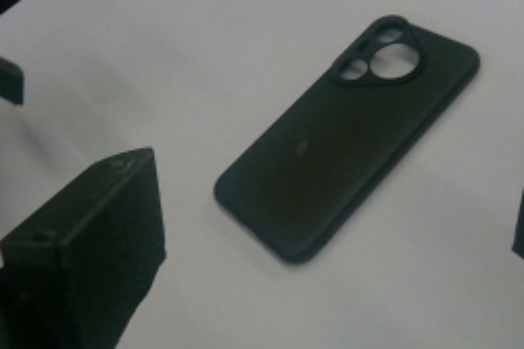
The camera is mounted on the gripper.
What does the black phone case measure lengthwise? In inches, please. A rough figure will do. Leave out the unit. 6
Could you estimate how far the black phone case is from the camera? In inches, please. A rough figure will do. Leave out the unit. 10
